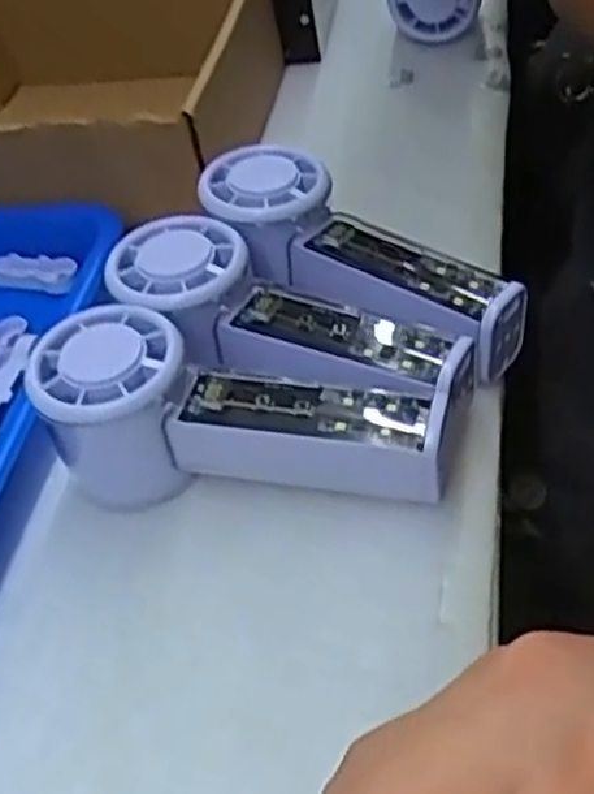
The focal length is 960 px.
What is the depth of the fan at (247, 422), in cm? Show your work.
Opposite edges: (23, 383), (463, 427)
Real size ≈ 16.4 cm
Size in pixels = √((463 − 23)² + (427 − 383)²) = 442 px
Depth = focal length × real size ÷ size in pixels = 960 × 16.4 ÷ 442 = 35.6 cm
